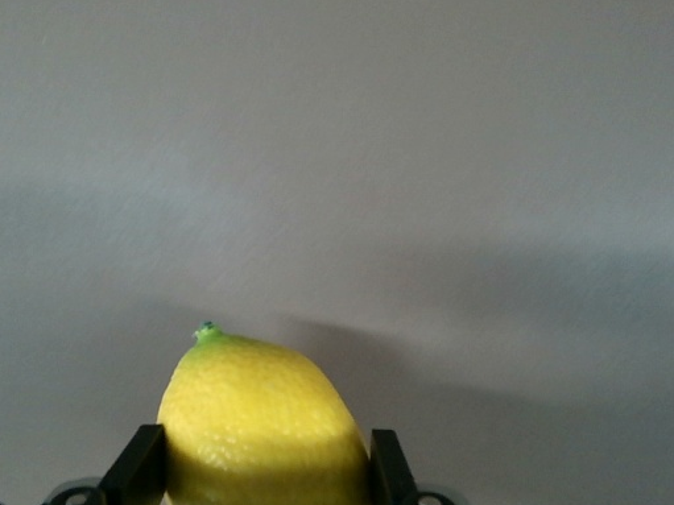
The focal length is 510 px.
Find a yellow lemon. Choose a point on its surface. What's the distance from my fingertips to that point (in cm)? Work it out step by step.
Where the fingertips would meet: at (267, 465), depth ≈ 16.4 cm
Yellow lemon: at (261, 451), depth ≈ 13.9 cm
Forward = object depth − fingertip depth = 13.9 − 16.4 = -2.5 cm
Right of the fingertips ≈ 0.0 cm
Down from the fingertips ≈ -1.3 cm
Total distance = √(forward² + right² + down²) = √((-2.5)² + 0.0² + (-1.3)²) = 2.8 cm
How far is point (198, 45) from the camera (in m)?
0.230
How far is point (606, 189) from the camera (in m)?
0.214
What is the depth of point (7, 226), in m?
0.246
